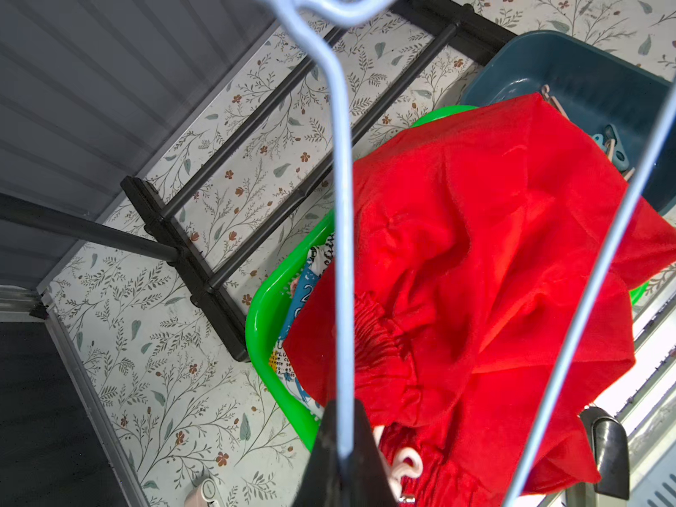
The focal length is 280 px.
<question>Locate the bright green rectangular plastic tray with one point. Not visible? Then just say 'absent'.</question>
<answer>[264, 315]</answer>
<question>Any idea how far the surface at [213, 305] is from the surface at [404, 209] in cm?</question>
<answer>Approximately 32.9 cm.</answer>
